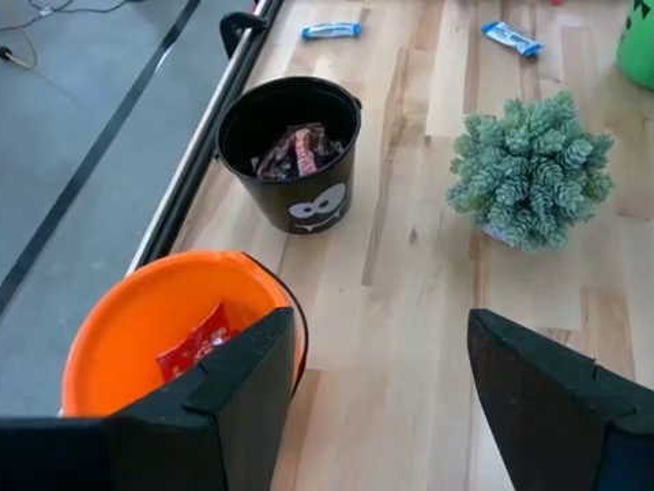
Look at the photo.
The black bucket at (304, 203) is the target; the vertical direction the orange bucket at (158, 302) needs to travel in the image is up.
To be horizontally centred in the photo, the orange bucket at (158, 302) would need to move right.
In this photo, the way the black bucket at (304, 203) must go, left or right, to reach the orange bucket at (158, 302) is left.
